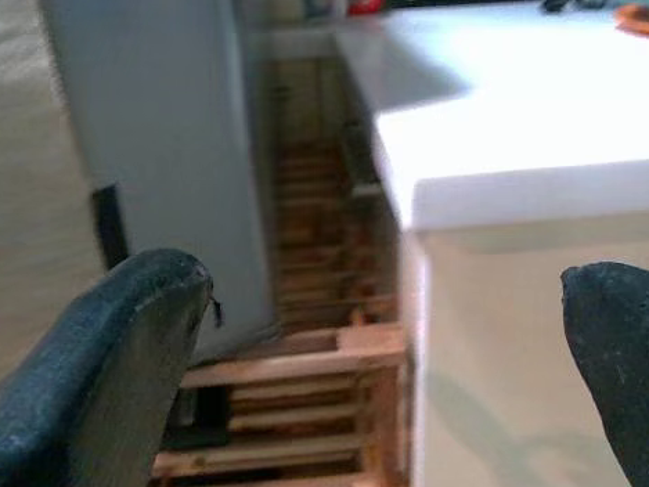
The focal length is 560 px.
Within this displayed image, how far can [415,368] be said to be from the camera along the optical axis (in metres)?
0.403

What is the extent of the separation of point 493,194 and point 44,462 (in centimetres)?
29.2

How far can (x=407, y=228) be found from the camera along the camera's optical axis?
33.0 centimetres

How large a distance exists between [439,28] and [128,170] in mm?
585

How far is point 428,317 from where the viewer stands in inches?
14.34

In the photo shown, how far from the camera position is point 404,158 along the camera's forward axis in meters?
0.337

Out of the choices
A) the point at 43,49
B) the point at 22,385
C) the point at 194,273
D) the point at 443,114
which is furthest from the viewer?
the point at 443,114

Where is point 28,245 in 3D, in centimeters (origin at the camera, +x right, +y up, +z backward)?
(-16.7, -0.1, -31.9)

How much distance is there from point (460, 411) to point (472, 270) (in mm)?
121

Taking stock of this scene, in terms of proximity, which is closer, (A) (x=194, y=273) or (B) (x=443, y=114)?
(A) (x=194, y=273)

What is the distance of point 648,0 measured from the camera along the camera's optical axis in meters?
0.621

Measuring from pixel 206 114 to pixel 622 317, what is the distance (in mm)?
296

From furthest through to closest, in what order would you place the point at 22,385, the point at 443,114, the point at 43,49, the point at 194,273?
the point at 443,114, the point at 43,49, the point at 194,273, the point at 22,385

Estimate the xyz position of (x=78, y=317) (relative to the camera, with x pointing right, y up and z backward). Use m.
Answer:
(-0.031, -0.009, -0.071)

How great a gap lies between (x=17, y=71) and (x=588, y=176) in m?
0.306

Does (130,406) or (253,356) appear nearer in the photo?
(130,406)

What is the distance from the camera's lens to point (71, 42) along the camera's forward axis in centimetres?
28.4

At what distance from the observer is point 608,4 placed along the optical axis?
2.697 ft

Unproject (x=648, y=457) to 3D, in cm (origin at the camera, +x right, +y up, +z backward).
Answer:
(4.5, -3.0, -7.7)

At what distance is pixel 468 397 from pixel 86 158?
295mm

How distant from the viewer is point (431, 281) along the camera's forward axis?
0.350 meters

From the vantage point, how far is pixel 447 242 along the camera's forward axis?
333 mm
